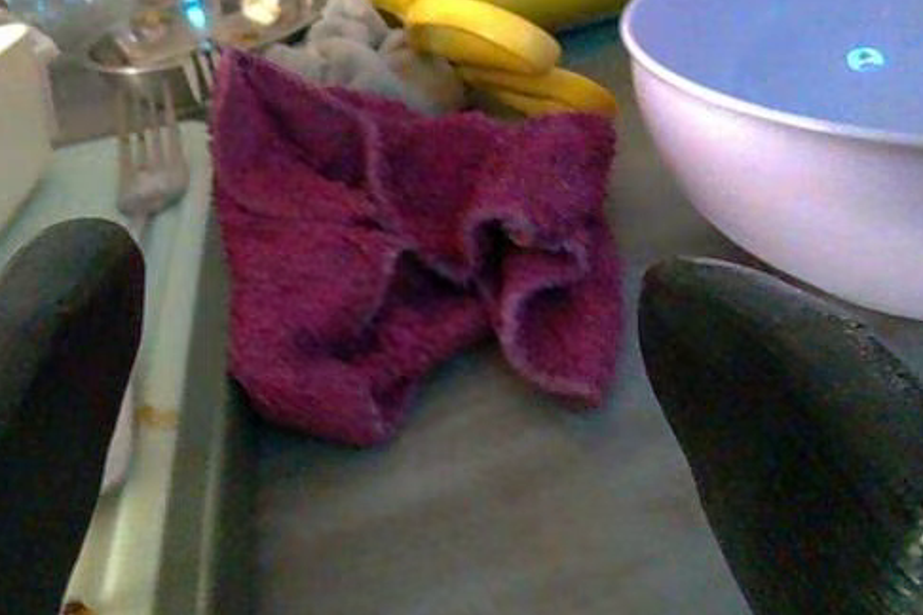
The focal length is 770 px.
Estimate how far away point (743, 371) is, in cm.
7.6
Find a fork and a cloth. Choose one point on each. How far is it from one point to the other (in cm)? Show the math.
Fork: pixel (149, 158), depth: about 27.1 cm
Cloth: pixel (399, 226), depth: about 19.2 cm
Offset across the image: about 8.6 cm
Depth offset = 27.1 - 19.2 = 7.9 cm
Straight-line distance = sqrt(offset across the image^2 + depth offset^2) = sqrt(8.6^2 + 7.9^2) = 11.7 cm
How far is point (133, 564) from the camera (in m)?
0.131
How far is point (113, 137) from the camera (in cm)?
31.6
